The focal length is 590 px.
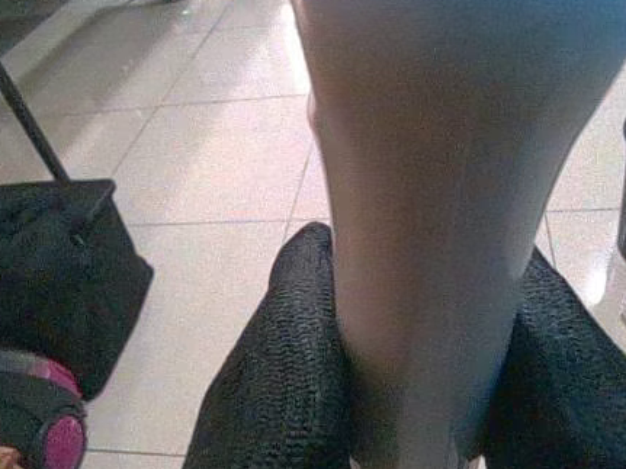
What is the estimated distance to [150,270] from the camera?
124.4cm

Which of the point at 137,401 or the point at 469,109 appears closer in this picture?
the point at 469,109

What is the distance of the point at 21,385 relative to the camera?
0.89m

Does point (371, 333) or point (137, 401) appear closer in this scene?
point (371, 333)

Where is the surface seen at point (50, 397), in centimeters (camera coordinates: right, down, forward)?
(-39.3, 24.4, 93.1)

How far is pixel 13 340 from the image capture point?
925 millimetres

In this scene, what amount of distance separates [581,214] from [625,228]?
12.4 centimetres

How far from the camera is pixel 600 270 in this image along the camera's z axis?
101.3 cm

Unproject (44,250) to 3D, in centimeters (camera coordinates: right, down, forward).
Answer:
(-40.5, 2.4, 93.1)

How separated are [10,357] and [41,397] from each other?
0.08 metres

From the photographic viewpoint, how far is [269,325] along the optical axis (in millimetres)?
68

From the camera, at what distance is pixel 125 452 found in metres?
0.96

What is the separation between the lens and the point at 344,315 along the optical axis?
2.46 inches

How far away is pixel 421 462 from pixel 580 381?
0.081 feet

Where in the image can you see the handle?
(452,153)

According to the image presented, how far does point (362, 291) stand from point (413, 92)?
0.065 feet

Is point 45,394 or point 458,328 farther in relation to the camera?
point 45,394

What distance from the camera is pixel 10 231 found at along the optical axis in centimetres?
95.5
